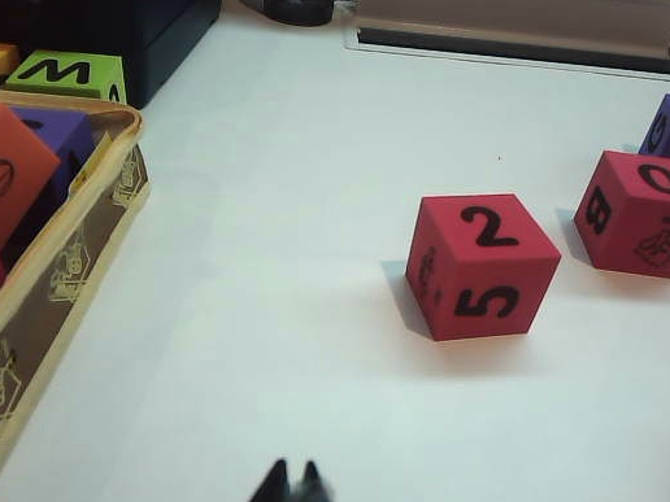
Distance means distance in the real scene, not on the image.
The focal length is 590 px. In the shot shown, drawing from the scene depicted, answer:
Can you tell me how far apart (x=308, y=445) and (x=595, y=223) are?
21.8 cm

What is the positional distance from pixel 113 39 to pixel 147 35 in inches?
1.16

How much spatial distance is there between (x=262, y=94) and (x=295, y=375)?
0.285 metres

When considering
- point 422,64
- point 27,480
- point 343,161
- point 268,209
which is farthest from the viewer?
point 422,64

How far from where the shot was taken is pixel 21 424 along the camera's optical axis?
0.227 m

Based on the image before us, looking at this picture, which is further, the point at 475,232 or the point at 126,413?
the point at 475,232

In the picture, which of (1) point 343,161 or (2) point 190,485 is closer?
(2) point 190,485

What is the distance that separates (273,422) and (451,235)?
0.111 m

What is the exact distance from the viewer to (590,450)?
241 mm

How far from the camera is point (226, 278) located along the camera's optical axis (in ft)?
0.992

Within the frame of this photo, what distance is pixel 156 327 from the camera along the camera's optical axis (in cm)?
27.2

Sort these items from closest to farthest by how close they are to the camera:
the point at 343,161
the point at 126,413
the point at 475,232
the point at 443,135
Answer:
the point at 126,413 → the point at 475,232 → the point at 343,161 → the point at 443,135

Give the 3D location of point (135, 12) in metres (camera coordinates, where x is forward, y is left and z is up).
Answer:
(0.390, 0.130, 0.156)

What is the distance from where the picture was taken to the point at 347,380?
0.258 m

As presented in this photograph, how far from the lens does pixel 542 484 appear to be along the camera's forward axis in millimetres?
228

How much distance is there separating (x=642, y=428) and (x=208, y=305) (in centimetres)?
20.3

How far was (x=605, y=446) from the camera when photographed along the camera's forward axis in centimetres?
24.4

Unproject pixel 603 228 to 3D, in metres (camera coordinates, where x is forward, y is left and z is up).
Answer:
(0.332, -0.153, 0.013)

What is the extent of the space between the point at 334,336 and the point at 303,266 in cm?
5.2

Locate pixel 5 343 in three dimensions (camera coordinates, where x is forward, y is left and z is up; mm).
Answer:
(214, 117, -33)

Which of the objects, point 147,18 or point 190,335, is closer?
point 190,335

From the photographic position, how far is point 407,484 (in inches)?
8.76

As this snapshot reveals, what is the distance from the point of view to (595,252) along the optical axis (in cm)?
33.9
